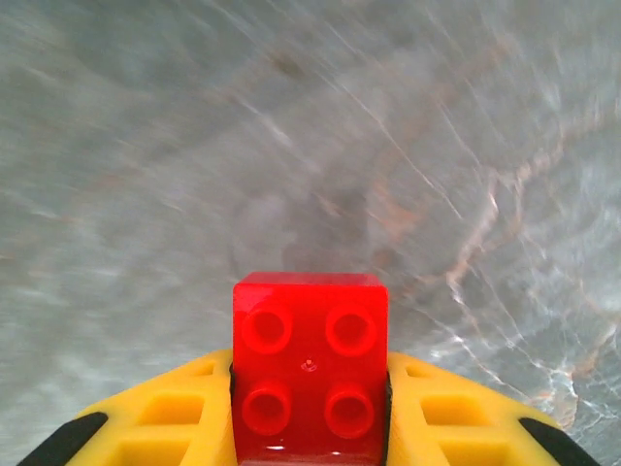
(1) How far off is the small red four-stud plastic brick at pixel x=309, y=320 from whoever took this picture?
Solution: 78 millimetres
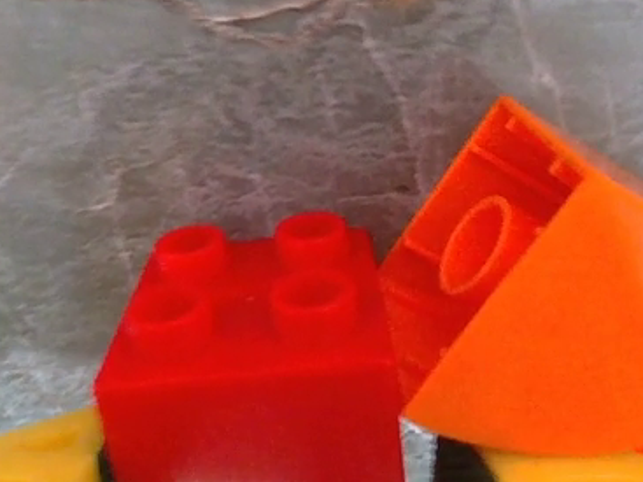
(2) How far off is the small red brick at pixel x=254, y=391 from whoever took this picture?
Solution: 71 millimetres
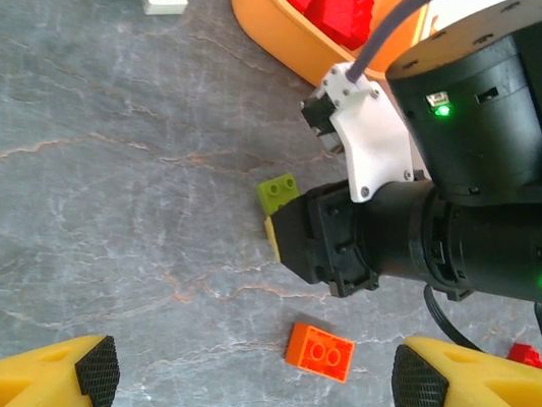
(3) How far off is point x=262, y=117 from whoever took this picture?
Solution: 335 millimetres
